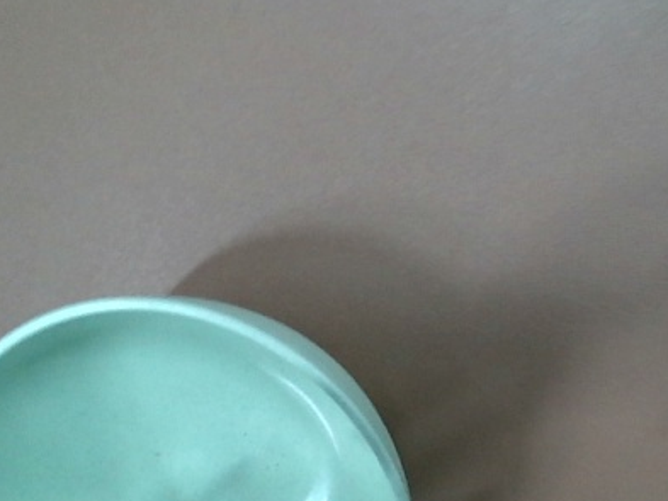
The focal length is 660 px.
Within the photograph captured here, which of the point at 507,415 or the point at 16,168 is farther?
the point at 16,168

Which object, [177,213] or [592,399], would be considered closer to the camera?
[592,399]

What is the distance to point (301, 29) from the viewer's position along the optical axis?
200 millimetres

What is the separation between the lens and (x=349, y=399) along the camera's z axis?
0.556ft

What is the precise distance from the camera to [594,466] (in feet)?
0.644

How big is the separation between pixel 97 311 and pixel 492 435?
12.2 centimetres

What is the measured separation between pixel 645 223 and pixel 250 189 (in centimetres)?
12.0

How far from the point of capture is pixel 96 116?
217 millimetres

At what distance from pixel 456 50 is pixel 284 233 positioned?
7.5 centimetres

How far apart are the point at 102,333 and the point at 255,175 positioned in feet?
0.211

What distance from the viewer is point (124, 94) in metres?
0.214

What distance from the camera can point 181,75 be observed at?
0.210m

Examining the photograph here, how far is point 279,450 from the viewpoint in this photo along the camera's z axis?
202mm

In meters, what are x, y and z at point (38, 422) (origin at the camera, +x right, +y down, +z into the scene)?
(-0.079, 0.047, 0.184)

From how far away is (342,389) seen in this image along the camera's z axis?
0.172m

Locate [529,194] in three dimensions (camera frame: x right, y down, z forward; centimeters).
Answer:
(5.8, -1.7, 19.1)

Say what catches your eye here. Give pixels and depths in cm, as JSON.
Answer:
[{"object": "green bowl", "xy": [164, 452], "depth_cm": 20.6}]
